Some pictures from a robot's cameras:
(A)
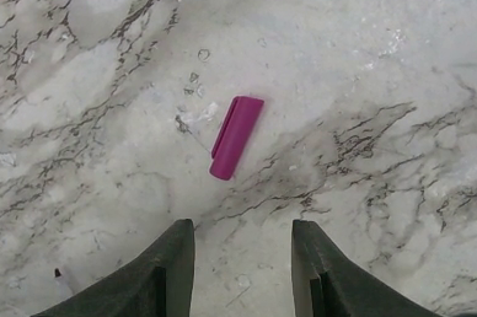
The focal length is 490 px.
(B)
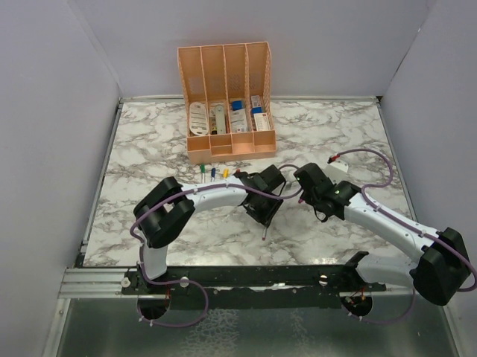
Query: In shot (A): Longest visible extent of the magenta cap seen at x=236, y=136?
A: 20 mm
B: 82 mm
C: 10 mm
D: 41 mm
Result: D
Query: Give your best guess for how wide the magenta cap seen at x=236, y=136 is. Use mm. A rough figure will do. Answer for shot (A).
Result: 14 mm
